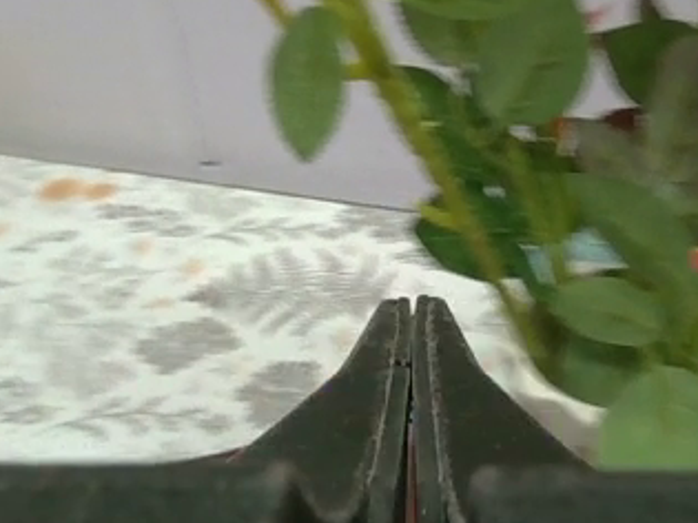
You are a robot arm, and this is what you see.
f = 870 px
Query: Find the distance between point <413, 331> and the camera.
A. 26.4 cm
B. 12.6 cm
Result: B.
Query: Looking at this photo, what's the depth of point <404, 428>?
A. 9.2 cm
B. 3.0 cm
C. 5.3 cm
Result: A.
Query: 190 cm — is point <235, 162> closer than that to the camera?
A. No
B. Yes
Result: B.
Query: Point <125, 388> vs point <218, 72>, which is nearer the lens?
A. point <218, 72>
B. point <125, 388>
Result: B.
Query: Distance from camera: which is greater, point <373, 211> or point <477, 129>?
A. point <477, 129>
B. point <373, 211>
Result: B.
